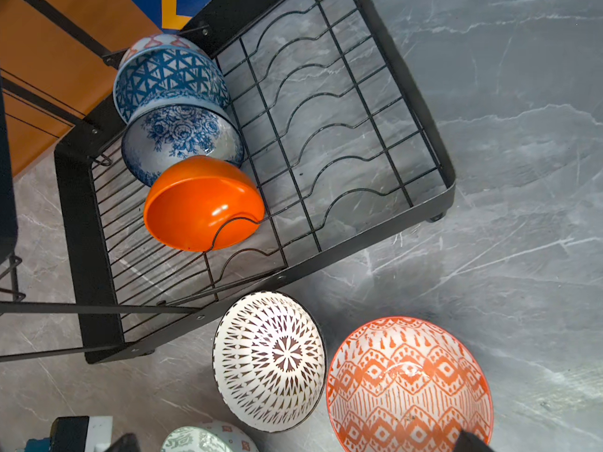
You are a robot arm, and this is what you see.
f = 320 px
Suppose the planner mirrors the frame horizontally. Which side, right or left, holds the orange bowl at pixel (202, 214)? right
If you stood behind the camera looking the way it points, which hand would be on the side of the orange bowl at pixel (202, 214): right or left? left
